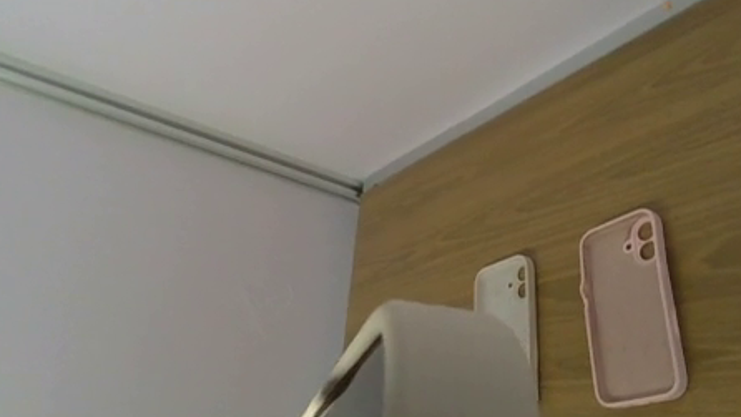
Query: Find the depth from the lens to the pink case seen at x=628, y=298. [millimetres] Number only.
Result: 518
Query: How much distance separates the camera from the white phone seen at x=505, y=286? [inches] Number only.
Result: 25.5
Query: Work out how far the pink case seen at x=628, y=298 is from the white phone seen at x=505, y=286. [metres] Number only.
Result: 0.148
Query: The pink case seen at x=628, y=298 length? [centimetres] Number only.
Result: 15.5
